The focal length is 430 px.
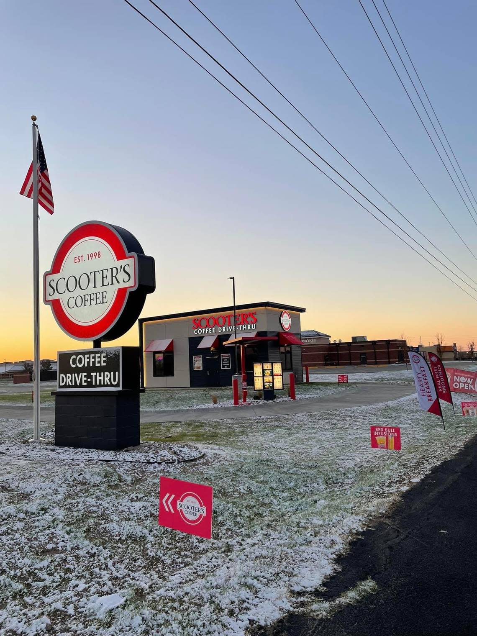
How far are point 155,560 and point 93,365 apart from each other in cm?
630

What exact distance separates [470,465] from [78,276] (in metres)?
10.0

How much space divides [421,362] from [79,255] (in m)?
10.5

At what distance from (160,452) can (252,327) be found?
83.9 feet

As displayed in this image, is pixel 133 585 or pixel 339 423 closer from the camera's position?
pixel 133 585

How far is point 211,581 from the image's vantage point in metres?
4.27

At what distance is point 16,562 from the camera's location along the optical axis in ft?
15.1

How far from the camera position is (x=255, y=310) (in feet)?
113

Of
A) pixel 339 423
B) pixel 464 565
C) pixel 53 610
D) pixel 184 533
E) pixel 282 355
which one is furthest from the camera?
pixel 282 355

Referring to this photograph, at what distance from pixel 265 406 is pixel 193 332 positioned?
1746 cm

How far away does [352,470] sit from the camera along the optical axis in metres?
8.67

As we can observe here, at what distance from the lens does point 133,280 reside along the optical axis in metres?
9.73

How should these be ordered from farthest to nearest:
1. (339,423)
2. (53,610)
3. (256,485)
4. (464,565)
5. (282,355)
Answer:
1. (282,355)
2. (339,423)
3. (256,485)
4. (464,565)
5. (53,610)

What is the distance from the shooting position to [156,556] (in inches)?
193

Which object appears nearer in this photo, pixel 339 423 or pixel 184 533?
pixel 184 533

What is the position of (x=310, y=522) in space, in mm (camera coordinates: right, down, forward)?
(985, 2790, 5836)

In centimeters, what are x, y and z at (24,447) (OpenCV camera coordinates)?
(-510, 307, 1018)

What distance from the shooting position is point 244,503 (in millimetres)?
6590

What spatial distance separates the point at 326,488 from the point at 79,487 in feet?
13.5

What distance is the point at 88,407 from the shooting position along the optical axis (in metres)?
10.1

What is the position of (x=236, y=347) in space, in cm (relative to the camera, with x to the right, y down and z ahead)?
(-14, 223, 3272)

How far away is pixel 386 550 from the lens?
16.2 feet

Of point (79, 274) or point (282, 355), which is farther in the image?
point (282, 355)
